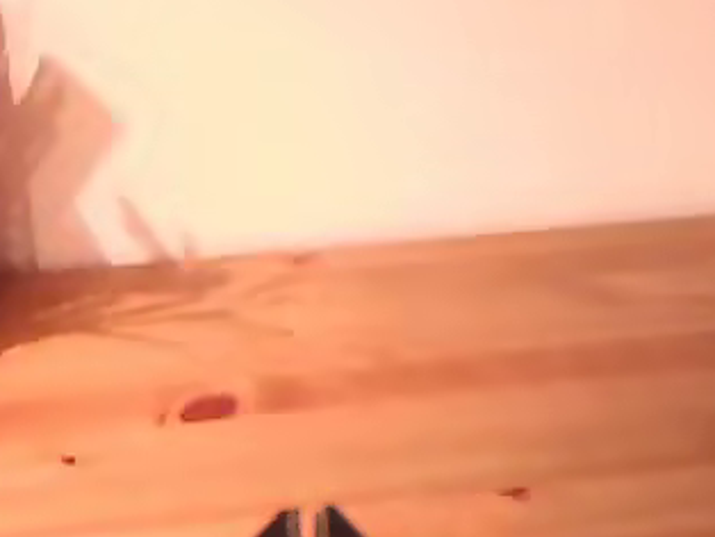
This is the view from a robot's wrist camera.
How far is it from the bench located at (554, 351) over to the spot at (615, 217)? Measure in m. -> 0.231 m.
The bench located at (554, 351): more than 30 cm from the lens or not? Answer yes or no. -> Yes.
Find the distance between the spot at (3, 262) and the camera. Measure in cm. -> 77.6 cm.
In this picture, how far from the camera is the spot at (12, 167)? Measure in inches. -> 29.2 in.
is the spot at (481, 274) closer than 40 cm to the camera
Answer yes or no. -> No.
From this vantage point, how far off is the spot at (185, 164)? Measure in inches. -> 30.4 in.
